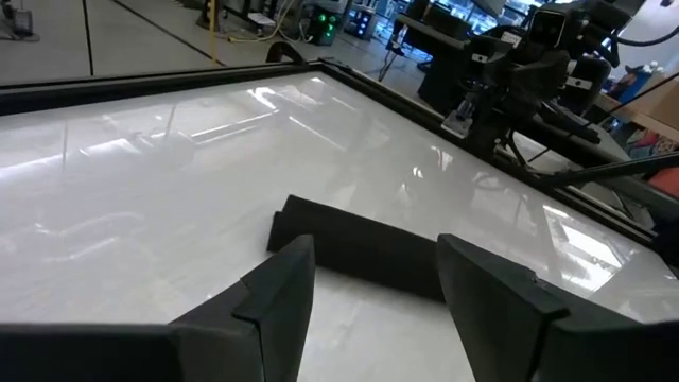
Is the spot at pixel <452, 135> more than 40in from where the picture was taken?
no
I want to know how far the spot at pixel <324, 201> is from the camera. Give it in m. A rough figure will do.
~0.36m
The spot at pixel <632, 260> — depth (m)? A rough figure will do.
~0.54m
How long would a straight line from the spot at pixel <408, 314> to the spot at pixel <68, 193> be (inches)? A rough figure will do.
~11in
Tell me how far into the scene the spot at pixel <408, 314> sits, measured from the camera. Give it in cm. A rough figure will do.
~27cm
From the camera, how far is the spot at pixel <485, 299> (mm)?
~76mm
